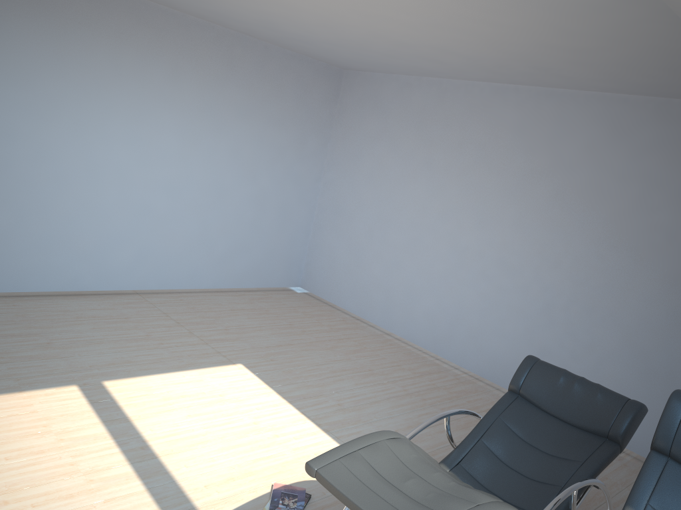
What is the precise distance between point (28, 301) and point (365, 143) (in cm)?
405

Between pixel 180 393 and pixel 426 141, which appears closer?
pixel 180 393

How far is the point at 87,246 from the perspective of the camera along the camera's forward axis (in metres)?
5.84

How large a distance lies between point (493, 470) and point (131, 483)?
198 cm

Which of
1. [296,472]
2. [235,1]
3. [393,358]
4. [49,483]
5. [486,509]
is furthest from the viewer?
[393,358]

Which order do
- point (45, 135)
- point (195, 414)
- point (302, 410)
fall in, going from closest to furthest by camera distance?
point (195, 414) < point (302, 410) < point (45, 135)

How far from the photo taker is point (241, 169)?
683 cm

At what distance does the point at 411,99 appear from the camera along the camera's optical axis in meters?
6.71

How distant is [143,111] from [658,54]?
14.8ft

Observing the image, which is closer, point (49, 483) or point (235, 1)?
point (49, 483)

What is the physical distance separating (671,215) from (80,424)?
15.3 ft

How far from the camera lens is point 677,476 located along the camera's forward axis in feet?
8.30

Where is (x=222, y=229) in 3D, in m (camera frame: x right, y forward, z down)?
(-1.38, 6.88, -0.30)

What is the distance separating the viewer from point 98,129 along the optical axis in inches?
221

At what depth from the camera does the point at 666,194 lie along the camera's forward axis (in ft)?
15.8

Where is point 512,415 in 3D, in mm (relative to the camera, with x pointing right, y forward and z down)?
(1033, 3543, 965)

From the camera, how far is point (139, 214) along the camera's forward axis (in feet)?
20.1

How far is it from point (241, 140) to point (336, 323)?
7.78 ft

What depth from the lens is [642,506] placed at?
249cm

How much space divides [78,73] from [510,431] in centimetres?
471

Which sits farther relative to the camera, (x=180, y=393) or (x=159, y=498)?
(x=180, y=393)

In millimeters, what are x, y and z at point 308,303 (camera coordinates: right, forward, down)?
(-399, 7452, 609)

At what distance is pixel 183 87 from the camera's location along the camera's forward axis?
6067 mm
